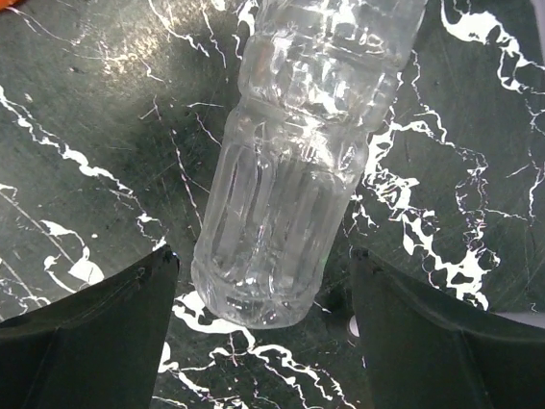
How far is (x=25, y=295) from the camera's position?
0.204 m

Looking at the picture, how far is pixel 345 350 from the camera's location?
265 millimetres

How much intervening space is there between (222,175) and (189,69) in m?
0.060

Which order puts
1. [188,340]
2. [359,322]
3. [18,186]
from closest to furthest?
1. [359,322]
2. [18,186]
3. [188,340]

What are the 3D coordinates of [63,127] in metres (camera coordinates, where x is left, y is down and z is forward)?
(0.099, -0.037, 0.177)

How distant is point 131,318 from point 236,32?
0.138m

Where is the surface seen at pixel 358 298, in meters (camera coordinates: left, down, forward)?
(-0.031, 0.034, 0.137)

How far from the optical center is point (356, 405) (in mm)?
289

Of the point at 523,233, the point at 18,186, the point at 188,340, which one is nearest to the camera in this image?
the point at 18,186

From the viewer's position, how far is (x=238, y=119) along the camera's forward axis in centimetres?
15.0

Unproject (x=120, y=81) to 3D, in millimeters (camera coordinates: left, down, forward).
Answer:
(71, -57, 174)

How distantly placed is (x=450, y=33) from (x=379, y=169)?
7.9 centimetres

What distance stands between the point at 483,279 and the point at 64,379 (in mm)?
274

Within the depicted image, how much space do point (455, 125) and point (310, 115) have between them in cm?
11.7

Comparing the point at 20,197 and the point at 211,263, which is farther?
the point at 20,197

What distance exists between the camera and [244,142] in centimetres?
14.8

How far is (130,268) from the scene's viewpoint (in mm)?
116

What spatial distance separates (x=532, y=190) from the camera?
245 mm

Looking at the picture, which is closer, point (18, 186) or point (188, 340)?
point (18, 186)

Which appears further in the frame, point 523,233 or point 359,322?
point 523,233

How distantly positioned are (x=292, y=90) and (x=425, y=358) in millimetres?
99

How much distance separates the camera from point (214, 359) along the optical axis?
9.66 inches

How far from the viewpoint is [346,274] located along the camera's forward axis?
0.241 meters
